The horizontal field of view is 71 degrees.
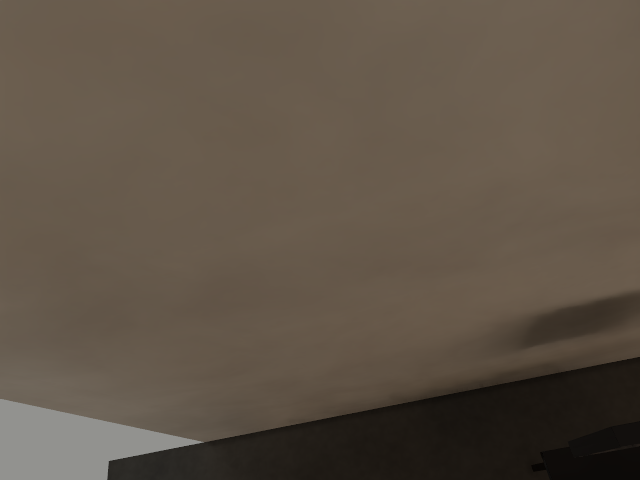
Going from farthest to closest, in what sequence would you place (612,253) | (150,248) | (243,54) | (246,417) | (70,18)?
1. (246,417)
2. (612,253)
3. (150,248)
4. (243,54)
5. (70,18)

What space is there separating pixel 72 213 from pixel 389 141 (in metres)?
0.47

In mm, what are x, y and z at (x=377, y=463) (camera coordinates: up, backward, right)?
(-1167, -2341, 300)

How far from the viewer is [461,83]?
22.01 inches

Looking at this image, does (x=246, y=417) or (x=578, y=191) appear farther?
(x=246, y=417)

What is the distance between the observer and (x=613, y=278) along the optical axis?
1.25m

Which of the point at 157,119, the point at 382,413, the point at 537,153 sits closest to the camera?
the point at 157,119

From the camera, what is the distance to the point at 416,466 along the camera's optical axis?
2297mm

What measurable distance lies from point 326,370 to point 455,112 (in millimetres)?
1226

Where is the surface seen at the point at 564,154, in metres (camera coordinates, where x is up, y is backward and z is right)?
(0.137, -0.719, 0.392)

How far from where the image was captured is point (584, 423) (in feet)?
7.33

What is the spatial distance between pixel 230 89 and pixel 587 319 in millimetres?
1548

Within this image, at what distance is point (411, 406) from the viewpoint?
2439 mm

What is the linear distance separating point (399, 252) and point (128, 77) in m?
0.61

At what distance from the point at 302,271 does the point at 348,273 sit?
0.11 metres

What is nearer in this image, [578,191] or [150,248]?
[150,248]

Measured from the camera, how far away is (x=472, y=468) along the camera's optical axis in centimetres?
224.2

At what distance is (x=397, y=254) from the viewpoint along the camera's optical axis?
3.051 ft

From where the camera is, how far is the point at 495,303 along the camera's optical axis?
1.28 meters

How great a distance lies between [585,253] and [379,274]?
509mm

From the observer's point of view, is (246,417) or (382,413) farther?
(382,413)

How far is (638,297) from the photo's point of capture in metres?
1.44

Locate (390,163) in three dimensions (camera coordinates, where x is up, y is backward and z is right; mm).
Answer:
(115, -673, 106)
